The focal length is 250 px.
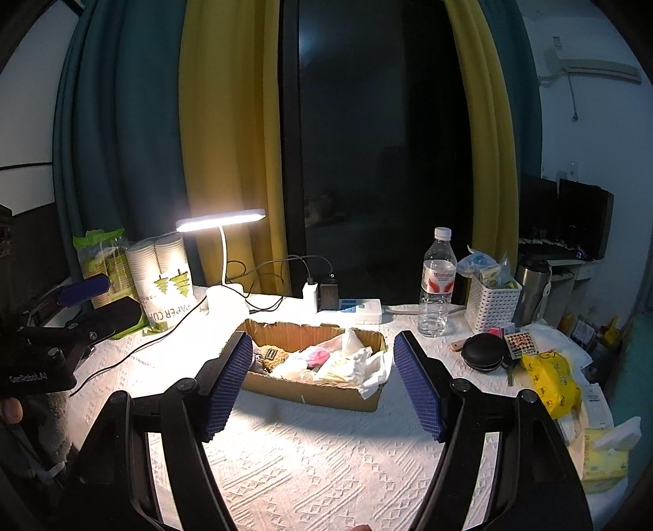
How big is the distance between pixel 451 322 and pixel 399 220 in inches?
20.48

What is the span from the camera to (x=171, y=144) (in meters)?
0.581

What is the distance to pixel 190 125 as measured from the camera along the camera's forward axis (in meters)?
0.543

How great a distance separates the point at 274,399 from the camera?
0.363 m

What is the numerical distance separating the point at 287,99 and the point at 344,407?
883mm

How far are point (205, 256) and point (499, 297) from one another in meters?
0.789

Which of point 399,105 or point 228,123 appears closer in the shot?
point 228,123

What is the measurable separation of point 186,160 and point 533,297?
95.5cm

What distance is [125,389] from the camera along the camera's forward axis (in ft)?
1.070

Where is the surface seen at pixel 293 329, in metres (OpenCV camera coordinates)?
(-0.054, 0.114, 0.450)

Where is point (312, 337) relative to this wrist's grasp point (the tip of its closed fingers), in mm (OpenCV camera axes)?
(-20, 91, 318)

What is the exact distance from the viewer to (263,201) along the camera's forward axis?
695 mm

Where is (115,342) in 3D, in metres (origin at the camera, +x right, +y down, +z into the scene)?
(-0.512, 0.185, 0.441)

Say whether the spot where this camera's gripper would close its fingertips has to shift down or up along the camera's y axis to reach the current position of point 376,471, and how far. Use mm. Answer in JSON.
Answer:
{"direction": "down", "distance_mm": 223}

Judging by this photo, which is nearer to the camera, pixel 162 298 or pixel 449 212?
pixel 162 298

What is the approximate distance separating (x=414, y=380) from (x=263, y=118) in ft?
2.358

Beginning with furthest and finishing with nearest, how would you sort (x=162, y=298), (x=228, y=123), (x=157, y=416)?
(x=228, y=123), (x=162, y=298), (x=157, y=416)

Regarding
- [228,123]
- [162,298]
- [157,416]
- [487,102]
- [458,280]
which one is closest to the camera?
[157,416]

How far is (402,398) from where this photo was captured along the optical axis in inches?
13.81

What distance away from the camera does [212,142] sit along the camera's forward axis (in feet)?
1.835

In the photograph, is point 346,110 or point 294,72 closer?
point 294,72

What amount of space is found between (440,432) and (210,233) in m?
0.728

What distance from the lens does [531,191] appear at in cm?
108.3

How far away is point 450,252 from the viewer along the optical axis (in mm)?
433

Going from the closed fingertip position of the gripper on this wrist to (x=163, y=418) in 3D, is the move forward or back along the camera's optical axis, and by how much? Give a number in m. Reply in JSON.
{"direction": "back", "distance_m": 0.071}

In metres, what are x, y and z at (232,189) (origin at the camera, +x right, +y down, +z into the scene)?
(-0.250, -0.216, 0.640)

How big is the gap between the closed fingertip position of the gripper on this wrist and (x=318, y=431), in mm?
265
